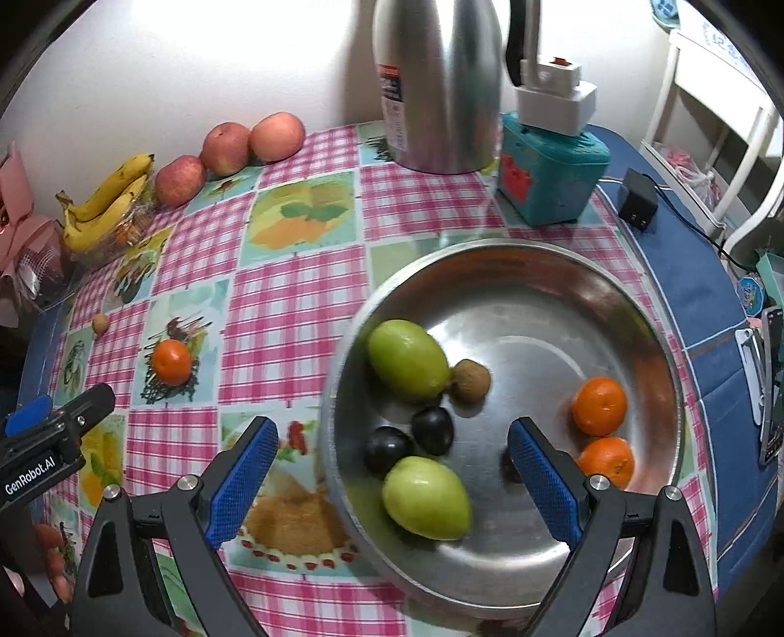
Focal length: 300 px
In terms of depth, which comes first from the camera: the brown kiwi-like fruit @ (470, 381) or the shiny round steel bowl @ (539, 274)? brown kiwi-like fruit
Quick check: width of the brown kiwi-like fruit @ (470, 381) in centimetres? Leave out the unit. 2.4
